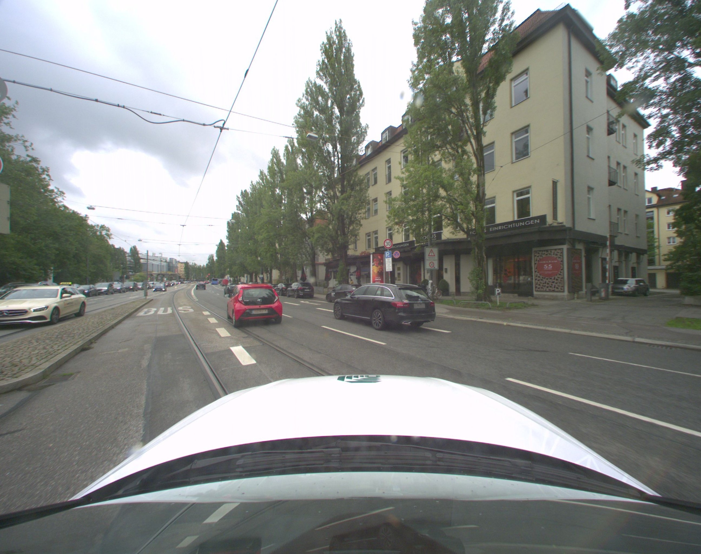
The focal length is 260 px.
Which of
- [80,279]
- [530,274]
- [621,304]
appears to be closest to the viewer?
[80,279]

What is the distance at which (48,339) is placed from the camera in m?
6.58

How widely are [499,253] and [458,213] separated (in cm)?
942

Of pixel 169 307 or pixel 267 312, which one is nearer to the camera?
pixel 267 312

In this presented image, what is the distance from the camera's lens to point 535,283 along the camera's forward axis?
18.1 metres

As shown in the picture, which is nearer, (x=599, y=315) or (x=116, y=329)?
(x=116, y=329)

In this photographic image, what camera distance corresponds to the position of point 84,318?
10.5 metres

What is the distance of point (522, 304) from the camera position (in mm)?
14617

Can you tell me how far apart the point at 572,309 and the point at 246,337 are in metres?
15.0

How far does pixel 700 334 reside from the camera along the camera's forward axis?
23.5 feet

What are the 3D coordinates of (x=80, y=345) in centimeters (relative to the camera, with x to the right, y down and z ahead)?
(-637, 160, 608)

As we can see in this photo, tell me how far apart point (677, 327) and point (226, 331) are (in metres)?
13.9

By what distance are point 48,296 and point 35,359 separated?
3.97ft

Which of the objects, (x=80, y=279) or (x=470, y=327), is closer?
(x=80, y=279)

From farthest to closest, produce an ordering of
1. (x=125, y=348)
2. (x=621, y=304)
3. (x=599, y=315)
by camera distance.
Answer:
(x=621, y=304) → (x=599, y=315) → (x=125, y=348)

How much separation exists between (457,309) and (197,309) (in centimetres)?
1429

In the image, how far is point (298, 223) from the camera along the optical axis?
3512cm

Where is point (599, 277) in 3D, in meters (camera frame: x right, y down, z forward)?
(17.98, 0.13, 19.35)

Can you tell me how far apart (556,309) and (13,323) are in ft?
73.2

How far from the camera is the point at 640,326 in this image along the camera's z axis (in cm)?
849

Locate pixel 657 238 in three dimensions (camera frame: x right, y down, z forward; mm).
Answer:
(59195, -7085, 51426)

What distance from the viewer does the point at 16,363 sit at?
4.55 meters

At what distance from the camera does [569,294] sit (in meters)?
16.5
